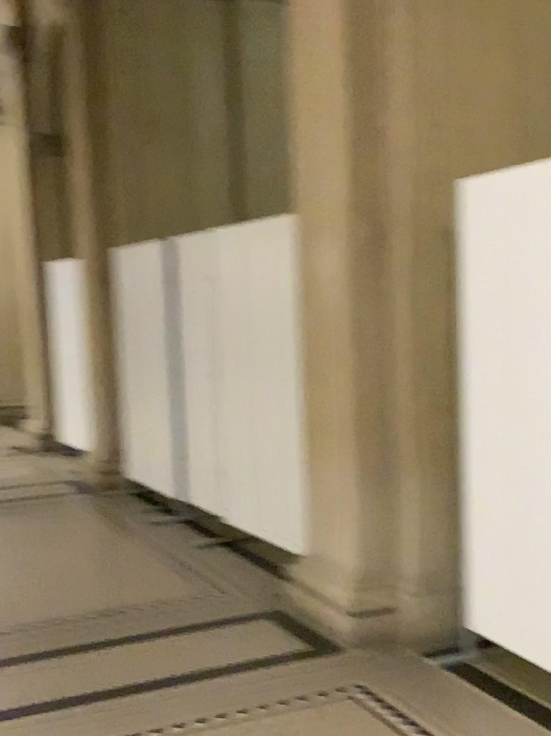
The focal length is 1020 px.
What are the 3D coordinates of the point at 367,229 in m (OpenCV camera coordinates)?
(0.39, -0.58, 4.32)

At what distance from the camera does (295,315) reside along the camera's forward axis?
15.1ft

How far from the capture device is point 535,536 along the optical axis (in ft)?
11.7

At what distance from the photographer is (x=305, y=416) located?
456cm

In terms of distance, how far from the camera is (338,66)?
14.1 feet

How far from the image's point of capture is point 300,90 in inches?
176

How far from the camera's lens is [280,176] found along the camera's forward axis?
4929 mm

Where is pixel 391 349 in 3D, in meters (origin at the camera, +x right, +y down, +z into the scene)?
(0.49, -0.08, 4.31)

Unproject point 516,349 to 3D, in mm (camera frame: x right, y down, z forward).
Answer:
(859, -67, 3611)

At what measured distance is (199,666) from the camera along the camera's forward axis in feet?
13.5

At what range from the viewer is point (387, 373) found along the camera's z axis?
4.34 m

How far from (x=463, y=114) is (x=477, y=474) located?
5.05ft

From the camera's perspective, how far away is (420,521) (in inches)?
169

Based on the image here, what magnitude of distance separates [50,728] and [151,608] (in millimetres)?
1328
